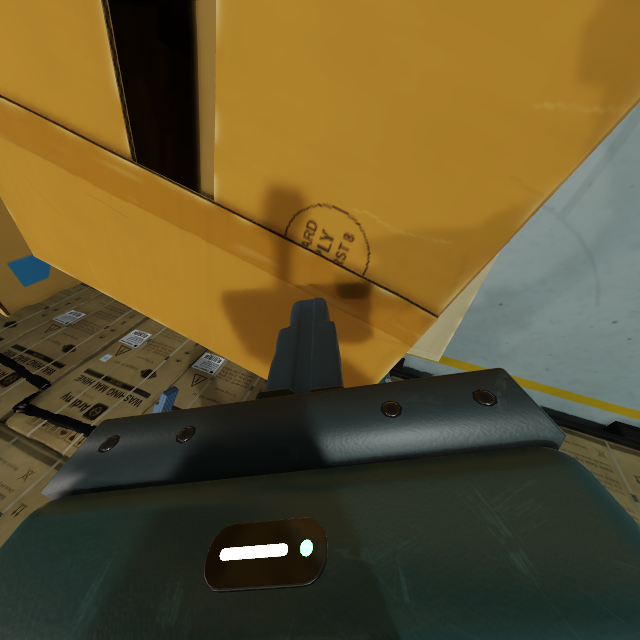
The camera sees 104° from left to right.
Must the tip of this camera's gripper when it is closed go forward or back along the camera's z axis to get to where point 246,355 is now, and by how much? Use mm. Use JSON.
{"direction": "forward", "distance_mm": 116}

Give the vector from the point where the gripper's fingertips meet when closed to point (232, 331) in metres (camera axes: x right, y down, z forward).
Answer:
(-0.083, 0.016, 0.099)

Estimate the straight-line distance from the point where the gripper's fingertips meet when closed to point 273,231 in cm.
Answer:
6.5

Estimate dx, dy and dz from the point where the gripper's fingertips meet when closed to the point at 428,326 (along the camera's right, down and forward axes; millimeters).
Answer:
(79, 8, 17)

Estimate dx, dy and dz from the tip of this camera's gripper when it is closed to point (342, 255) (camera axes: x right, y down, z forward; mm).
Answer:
(20, -39, 13)

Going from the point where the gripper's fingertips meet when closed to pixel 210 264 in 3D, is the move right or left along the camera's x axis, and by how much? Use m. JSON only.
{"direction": "left", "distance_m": 0.085}

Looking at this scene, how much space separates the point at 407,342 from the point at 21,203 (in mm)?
387

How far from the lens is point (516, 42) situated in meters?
0.091

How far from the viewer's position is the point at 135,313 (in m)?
1.640

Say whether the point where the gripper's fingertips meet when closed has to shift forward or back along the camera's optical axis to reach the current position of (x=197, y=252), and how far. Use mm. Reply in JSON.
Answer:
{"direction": "forward", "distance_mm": 50}

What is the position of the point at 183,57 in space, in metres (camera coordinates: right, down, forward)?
(-0.138, -0.266, 0.252)

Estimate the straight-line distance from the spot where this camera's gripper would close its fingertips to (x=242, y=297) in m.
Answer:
0.090

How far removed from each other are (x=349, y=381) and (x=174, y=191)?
206mm

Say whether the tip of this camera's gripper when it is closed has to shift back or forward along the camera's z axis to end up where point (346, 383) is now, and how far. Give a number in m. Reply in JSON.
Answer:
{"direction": "forward", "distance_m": 0.085}

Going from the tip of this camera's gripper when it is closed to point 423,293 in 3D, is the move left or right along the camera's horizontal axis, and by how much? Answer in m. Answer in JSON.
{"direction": "right", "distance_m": 0.072}

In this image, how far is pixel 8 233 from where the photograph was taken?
1.401 feet

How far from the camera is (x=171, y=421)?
66 mm

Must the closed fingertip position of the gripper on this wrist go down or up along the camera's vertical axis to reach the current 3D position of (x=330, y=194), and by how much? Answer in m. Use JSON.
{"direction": "up", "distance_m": 0.069}

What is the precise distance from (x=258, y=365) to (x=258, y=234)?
0.150m

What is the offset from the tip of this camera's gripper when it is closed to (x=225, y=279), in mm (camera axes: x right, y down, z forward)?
(-75, -30, 58)
